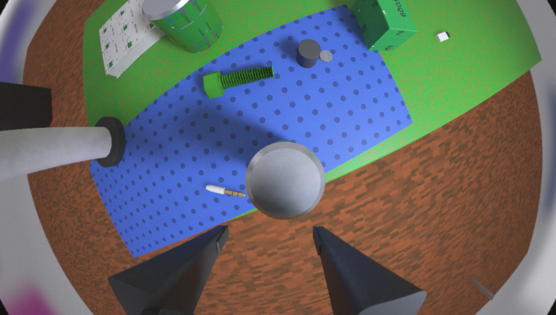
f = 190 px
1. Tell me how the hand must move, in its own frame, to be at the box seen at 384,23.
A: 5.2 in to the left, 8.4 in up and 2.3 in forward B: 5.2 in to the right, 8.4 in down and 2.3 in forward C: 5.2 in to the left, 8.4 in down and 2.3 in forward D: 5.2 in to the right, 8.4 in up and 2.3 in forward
D
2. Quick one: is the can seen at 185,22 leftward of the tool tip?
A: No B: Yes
B
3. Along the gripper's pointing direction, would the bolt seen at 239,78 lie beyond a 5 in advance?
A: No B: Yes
A
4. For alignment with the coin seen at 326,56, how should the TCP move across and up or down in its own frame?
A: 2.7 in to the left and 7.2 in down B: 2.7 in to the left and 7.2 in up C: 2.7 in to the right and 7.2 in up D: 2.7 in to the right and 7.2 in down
C
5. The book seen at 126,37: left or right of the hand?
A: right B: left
B
